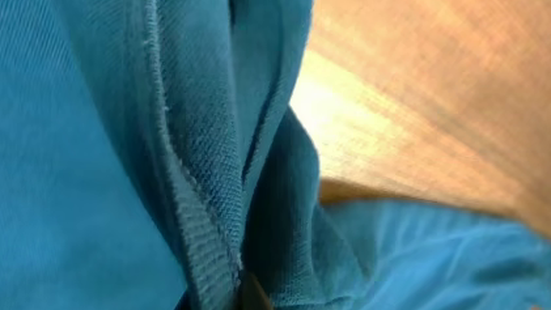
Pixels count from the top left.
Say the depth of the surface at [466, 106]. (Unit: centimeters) 30 centimeters
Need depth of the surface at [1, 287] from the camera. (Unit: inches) 6 inches
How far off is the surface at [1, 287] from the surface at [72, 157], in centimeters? 6 centimeters
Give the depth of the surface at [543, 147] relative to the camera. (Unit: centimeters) 39 centimeters
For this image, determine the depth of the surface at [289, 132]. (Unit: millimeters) 203 millimeters
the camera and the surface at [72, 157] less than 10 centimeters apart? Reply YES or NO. NO
